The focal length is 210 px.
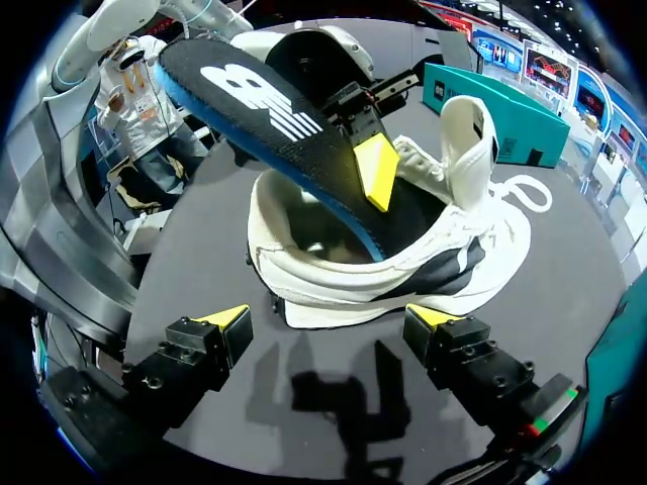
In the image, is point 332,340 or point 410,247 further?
point 332,340

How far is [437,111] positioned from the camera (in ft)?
1.57

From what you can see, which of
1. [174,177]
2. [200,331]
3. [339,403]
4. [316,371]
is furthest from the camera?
[174,177]

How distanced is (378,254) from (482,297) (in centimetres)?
13.6

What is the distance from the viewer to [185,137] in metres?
0.94

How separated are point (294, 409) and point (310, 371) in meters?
0.04

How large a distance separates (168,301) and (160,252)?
0.325 ft

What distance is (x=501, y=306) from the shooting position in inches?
6.31

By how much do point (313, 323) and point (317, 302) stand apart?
48mm

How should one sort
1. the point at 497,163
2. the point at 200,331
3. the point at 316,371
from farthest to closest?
the point at 497,163, the point at 316,371, the point at 200,331

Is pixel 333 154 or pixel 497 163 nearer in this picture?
pixel 333 154

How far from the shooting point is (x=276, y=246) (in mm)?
114

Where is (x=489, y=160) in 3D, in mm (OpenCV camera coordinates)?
(81, -36, 80)

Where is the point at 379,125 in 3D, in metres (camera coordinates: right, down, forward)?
(0.033, -0.068, 0.122)

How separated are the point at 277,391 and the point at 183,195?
375 mm

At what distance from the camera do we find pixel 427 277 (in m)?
0.12

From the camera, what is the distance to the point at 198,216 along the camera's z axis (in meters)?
0.30

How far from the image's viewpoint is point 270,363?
0.16m

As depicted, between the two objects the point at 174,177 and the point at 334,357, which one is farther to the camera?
the point at 174,177

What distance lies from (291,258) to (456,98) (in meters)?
0.14

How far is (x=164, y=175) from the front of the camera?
0.89 meters

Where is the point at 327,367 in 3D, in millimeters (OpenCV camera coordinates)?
(-1, 114, 156)

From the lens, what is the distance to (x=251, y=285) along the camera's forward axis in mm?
214
